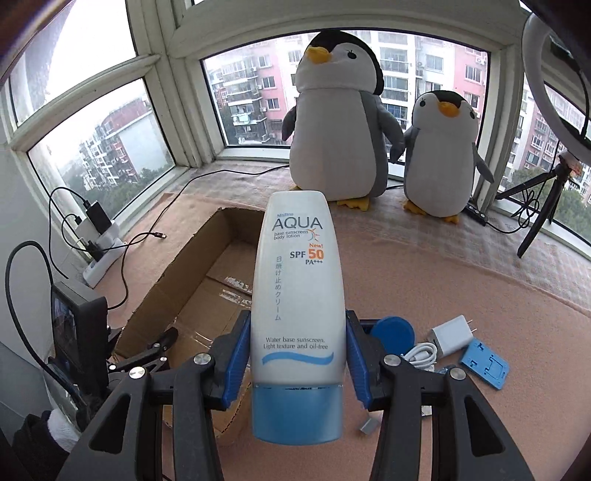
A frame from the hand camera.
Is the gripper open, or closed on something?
It is closed on a white sunscreen bottle with a blue cap, with its fingers held apart by the bottle's width.
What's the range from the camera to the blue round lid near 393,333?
20.7 centimeters
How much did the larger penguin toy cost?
The photo doesn't show what the larger penguin toy cost, so I can't tell.
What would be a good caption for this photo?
A robot gripper handles an item over a cluttered surface beside bay windows, with two plush penguins looking on.
